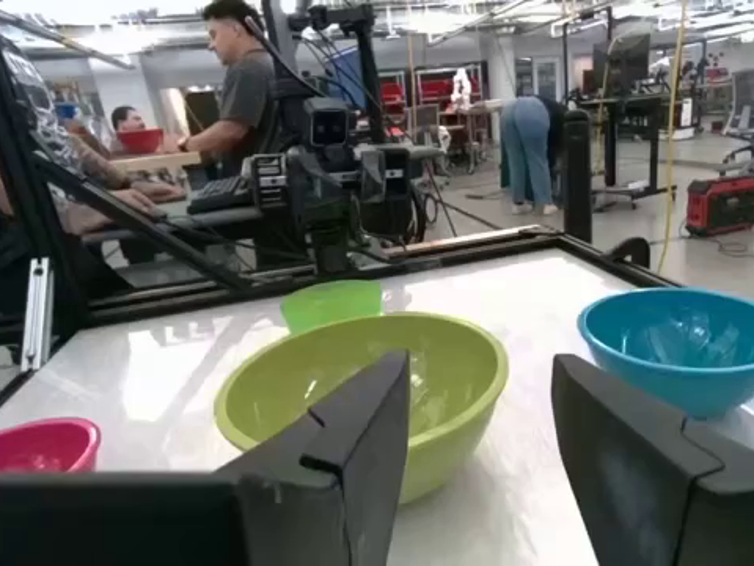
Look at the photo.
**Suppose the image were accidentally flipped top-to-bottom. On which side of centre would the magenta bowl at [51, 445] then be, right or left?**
Left

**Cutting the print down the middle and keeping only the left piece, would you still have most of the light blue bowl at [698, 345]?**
No

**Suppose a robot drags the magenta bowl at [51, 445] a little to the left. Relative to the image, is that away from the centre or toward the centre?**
Away from the centre

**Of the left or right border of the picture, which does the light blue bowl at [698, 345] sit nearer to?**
Right

